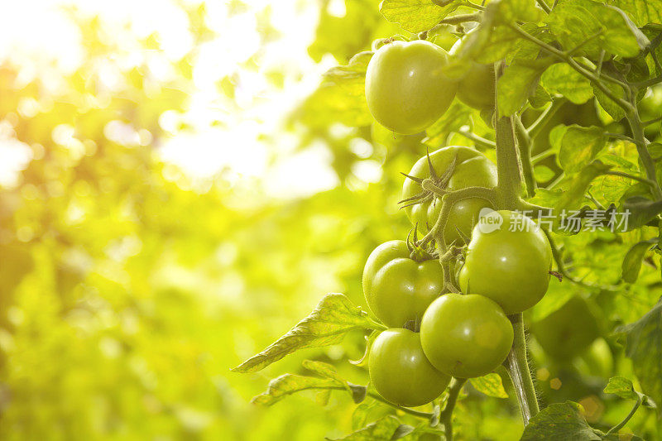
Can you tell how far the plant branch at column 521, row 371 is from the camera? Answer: Estimated at 65.2 centimeters.
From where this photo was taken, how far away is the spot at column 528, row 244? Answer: It's about 60.1 centimeters away.
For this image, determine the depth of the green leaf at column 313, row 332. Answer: The camera is 69.9 centimeters from the green leaf at column 313, row 332.
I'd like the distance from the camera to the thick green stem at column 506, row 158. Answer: The thick green stem at column 506, row 158 sits about 63.9 centimeters away.
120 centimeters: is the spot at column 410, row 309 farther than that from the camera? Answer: nope
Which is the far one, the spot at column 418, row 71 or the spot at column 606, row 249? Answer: My answer is the spot at column 606, row 249.
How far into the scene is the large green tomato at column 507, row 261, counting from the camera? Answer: Maybe 59.6 centimeters.
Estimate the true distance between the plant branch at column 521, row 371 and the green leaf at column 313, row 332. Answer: Best guess: 16.0 centimeters.
